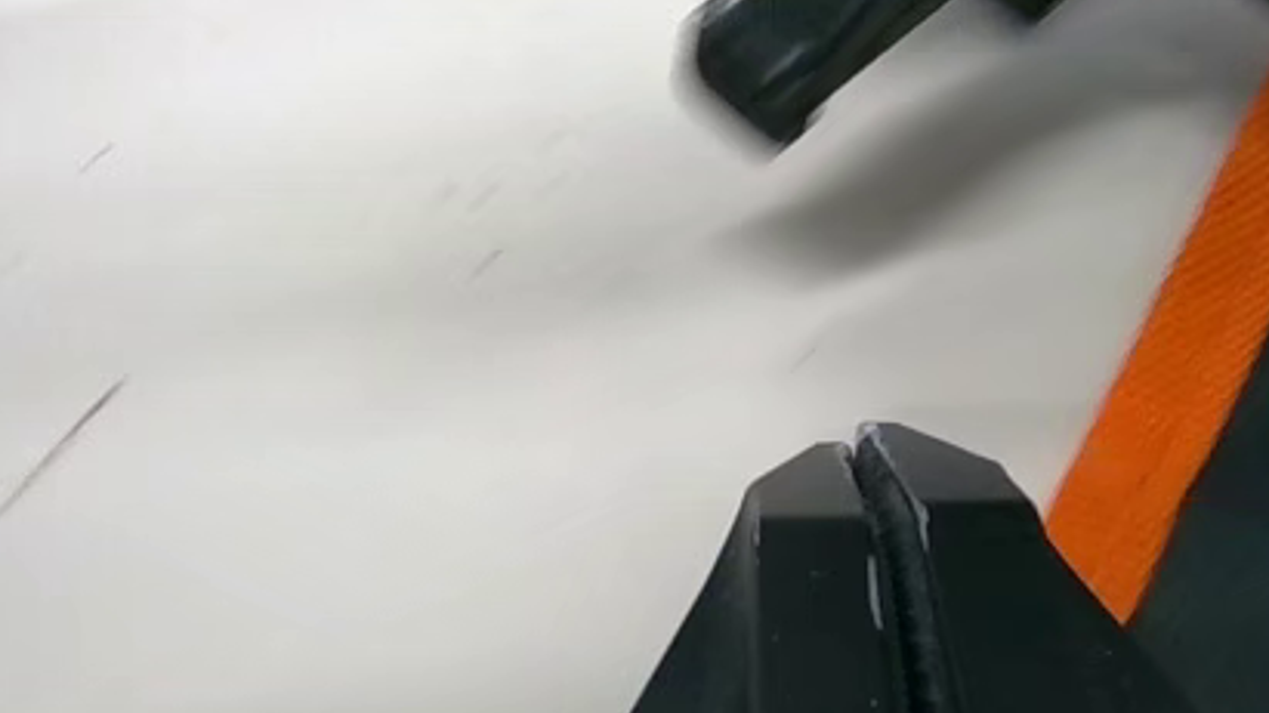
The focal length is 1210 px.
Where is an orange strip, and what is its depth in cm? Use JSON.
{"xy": [1162, 415], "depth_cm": 11.0}
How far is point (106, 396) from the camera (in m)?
0.134
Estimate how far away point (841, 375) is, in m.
0.121
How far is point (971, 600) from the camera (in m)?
0.069
